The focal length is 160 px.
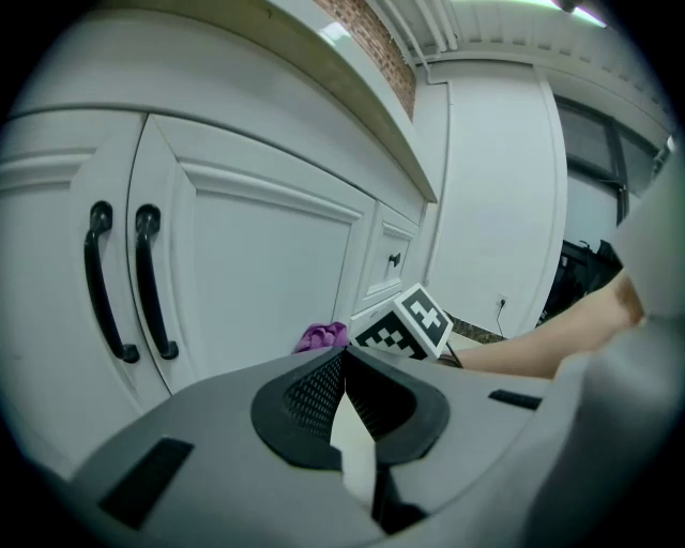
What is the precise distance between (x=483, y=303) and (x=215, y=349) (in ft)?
5.109

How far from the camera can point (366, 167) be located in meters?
0.212

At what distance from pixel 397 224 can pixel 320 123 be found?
0.256 meters

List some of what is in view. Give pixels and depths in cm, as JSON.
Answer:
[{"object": "cloth", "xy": [321, 337], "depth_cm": 22.5}]

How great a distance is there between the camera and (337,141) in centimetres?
16.0

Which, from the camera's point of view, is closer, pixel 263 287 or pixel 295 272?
pixel 263 287

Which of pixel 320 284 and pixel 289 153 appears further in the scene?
pixel 320 284

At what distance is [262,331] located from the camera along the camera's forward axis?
0.167 meters

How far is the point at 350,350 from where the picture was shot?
98mm

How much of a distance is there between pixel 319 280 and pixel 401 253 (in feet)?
0.975

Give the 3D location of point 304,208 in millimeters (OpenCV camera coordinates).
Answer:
(-40, -67, 162)

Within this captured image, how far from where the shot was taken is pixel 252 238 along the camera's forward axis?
5.20 inches

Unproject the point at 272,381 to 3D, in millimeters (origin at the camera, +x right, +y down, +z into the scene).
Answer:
(-32, 50, 62)

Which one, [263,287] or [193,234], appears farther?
[263,287]

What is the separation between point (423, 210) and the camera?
47.7 centimetres

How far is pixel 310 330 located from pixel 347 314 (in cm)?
8.5

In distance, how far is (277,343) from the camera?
0.190 meters

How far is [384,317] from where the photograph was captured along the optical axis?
0.449ft
